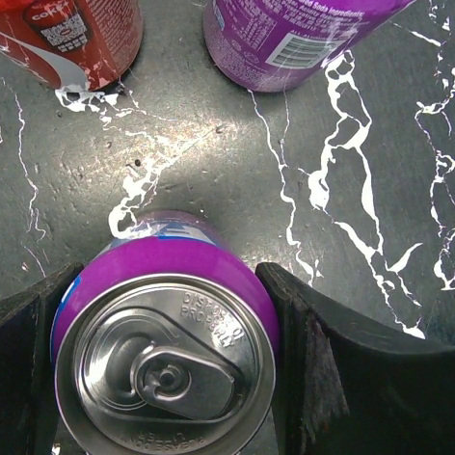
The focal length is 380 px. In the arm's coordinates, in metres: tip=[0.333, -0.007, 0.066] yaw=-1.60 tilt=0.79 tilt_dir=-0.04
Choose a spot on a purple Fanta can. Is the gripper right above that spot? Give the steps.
Purple Fanta can: at (268, 40)
Spot straight below the gripper: (172, 269)
Error right in the image ≈ 0.032 m
Error up in the image ≈ 0.083 m
Image right, in the arm's axes = (cos(yaw), sin(yaw)) = (cos(-1.60), sin(-1.60)) = (-0.029, -1.000)
Image up, in the arm's axes = (-sin(yaw), cos(yaw)) = (1.000, -0.029)
Move = error right × image right + error up × image up = 0.032 × (-0.029, -1.000) + 0.083 × (1.000, -0.029) = (0.082, -0.034) m
Target = tip + move = (0.333, -0.007) + (0.082, -0.034) = (0.415, -0.041) m
Distance to move = √(0.082² + (-0.034)²) = 0.089 m
Lined up (within 0.02 m)? 0.089 ≥ 0.02, so no
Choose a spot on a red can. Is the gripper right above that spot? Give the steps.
Red can: at (75, 40)
Spot straight below the gripper: (172, 269)
Error right in the image ≈ -0.031 m
Error up in the image ≈ 0.080 m
Image right, in the arm's axes = (cos(yaw), sin(yaw)) = (cos(-1.60), sin(-1.60)) = (-0.029, -1.000)
Image up, in the arm's axes = (-sin(yaw), cos(yaw)) = (1.000, -0.029)
Move = error right × image right + error up × image up = -0.031 × (-0.029, -1.000) + 0.080 × (1.000, -0.029) = (0.081, 0.029) m
Target = tip + move = (0.333, -0.007) + (0.081, 0.029) = (0.414, 0.022) m
Distance to move = √(0.081² + 0.029²) = 0.086 m
Lined up (within 0.02 m)? 0.086 ≥ 0.02, so no
